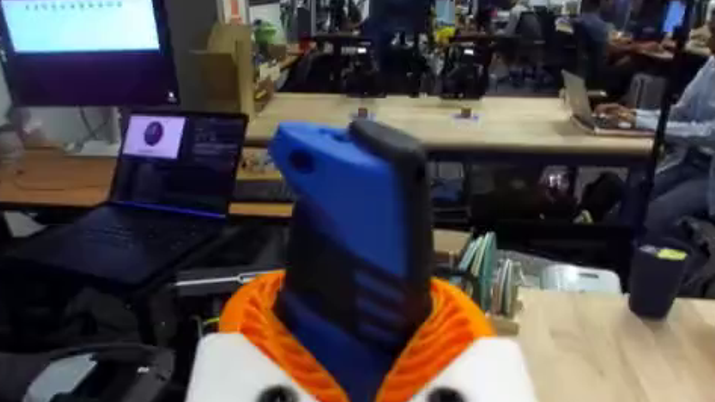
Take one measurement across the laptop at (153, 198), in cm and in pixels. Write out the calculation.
True size ≈ 39.8 cm
Edge pixels: (85, 276), (228, 113)
Size in the image = √((228 - 85)² + (276 - 113)²) = 217 px
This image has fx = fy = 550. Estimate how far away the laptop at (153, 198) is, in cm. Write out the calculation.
Depth = focal length × true size / size in the image = 550 × 39.8 / 217 = 100.9 cm
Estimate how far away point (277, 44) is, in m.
4.58
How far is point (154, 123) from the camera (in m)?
1.12
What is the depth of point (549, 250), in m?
2.16
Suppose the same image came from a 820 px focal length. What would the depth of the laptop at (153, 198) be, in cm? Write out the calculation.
Depth = focal length × true size / size in the image = 820 × 39.8 / 217 = 150.4 cm
